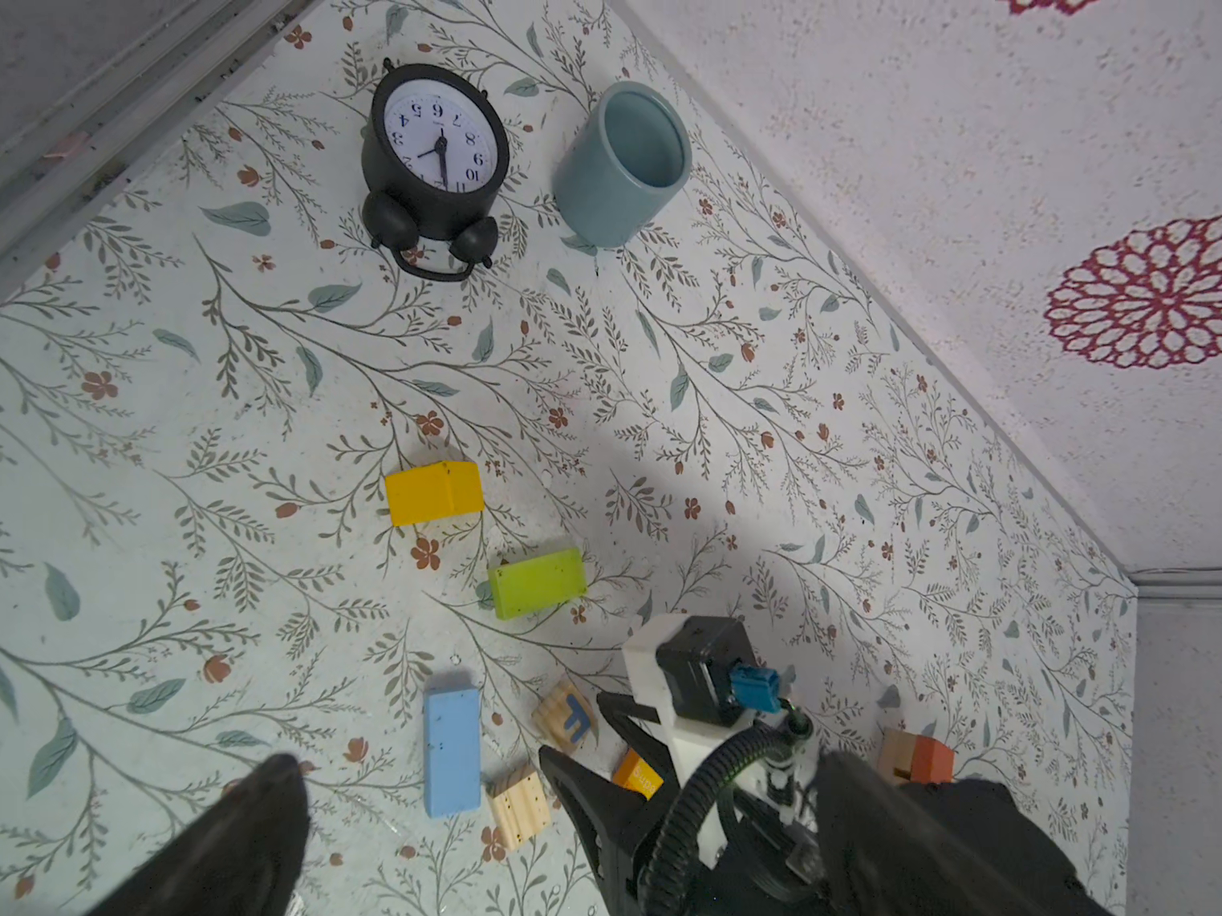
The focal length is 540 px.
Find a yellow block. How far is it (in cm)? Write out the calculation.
Location: (433, 492)
Edge pixels: (388, 501), (480, 482)
Span in pixels = √((480 - 388)² + (501 - 482)²) = 94 px
True span ≈ 5.5 cm
Distance = focal length · true span / span in pixels = 540 · 5.5 / 94 = 31.6 cm
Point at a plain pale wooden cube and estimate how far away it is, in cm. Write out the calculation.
Location: (519, 807)
Edge pixels: (508, 776), (531, 837)
Span in pixels = √((531 - 508)² + (837 - 776)²) = 65 px
True span ≈ 3.6 cm
Distance = focal length · true span / span in pixels = 540 · 3.6 / 65 = 29.9 cm
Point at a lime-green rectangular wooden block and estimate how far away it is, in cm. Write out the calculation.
Location: (529, 586)
Edge pixels: (494, 595), (584, 572)
Span in pixels = √((584 - 494)² + (595 - 572)²) = 93 px
True span ≈ 6.1 cm
Distance = focal length · true span / span in pixels = 540 · 6.1 / 93 = 35.4 cm
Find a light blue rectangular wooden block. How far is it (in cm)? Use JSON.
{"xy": [449, 707], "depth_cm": 30.5}
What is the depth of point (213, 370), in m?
0.29
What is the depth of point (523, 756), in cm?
33.5
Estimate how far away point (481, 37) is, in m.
0.41
